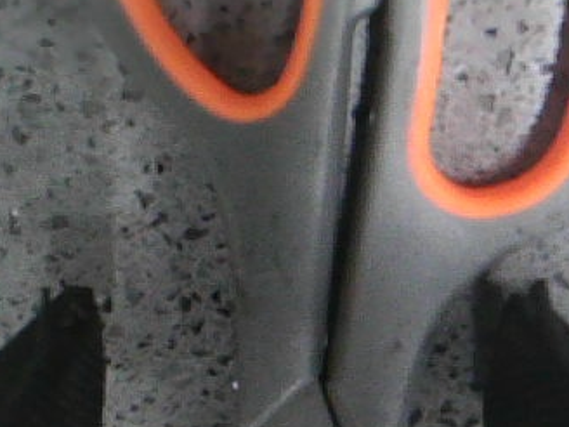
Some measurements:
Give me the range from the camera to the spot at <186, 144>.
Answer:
About 13.0 centimeters.
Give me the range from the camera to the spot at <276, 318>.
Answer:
About 12.5 centimeters.
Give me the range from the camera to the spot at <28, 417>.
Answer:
About 8.7 centimeters.
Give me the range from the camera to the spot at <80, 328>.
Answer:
About 10.3 centimeters.
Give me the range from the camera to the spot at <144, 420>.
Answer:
About 14.0 centimeters.
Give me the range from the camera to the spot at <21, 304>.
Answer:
About 13.8 centimeters.
